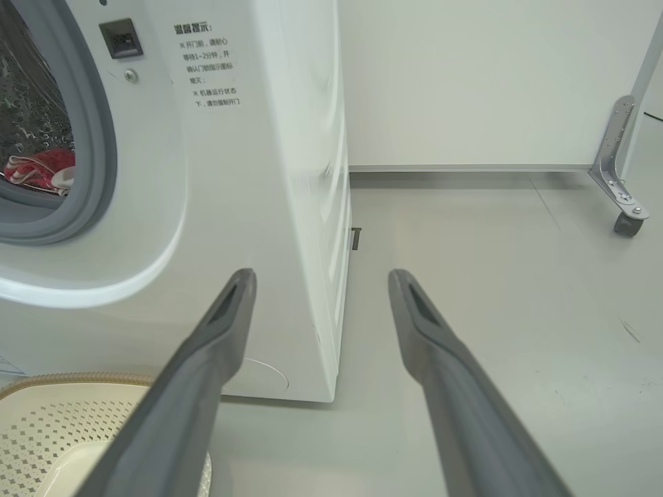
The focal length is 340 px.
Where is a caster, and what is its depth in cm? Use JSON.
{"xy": [629, 225], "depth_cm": 62.9}
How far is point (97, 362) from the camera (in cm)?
45.0
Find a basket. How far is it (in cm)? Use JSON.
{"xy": [43, 426], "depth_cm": 41.7}
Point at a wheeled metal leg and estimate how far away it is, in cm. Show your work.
Pixel: (604, 170)
Edges: (609, 117), (624, 235)
Span in pixels = sqrt((624 - 609)^2 + (235 - 117)^2) = 119 px
Real span ≈ 23.9 cm
Distance = focal length * real span / span in pixels = 340 * 23.9 / 119 = 68.3 cm
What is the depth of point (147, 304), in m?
0.343
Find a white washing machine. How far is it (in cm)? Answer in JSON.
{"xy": [68, 277], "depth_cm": 36.4}
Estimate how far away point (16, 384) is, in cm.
38.2
